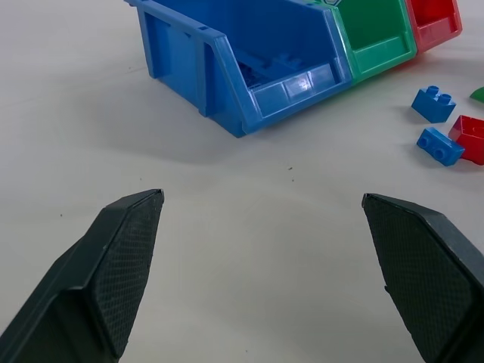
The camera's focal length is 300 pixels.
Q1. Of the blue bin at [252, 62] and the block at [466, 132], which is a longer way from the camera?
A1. The blue bin.

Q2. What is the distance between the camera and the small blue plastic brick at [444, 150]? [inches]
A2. 8.7 in.

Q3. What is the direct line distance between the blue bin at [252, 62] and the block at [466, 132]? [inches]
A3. 7.9 in.

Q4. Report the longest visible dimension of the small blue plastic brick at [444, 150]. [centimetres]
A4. 3.2 cm.

